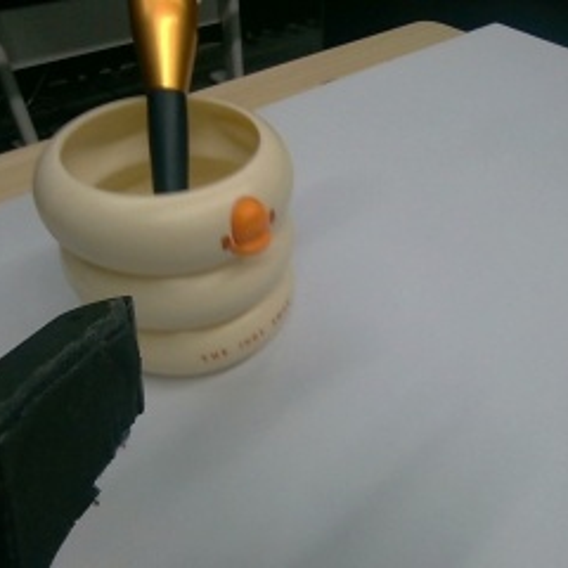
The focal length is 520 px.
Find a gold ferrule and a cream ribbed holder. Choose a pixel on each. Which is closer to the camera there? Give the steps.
Gold ferrule: at (171, 48), depth ≈ 21.7 cm
Cream ribbed holder: at (188, 249), depth ≈ 18.8 cm
Compare the depths: 18.8 < 21.7
Closer: cream ribbed holder
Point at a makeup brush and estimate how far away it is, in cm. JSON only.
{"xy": [152, 24], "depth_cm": 21.5}
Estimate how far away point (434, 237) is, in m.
0.341
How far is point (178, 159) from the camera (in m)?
0.214
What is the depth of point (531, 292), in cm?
30.9
